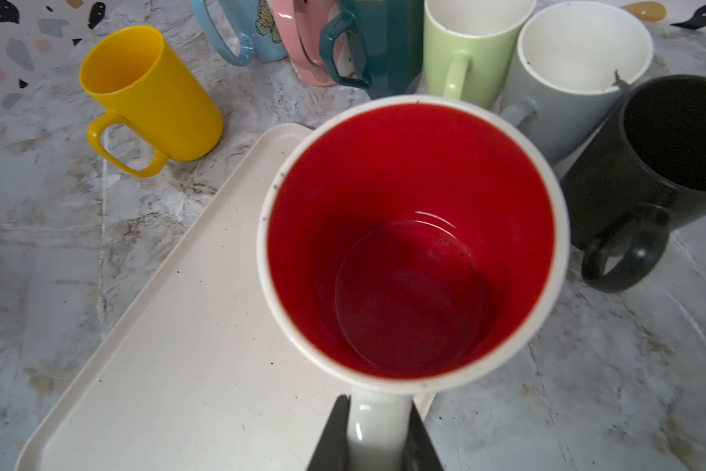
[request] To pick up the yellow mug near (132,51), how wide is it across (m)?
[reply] 0.107 m
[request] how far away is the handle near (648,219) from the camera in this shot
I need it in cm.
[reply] 17.3 cm
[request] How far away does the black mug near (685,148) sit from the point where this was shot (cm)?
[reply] 19.9 cm
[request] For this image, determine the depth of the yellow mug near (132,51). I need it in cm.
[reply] 28.5 cm
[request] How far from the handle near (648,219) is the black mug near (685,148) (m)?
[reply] 0.075 m
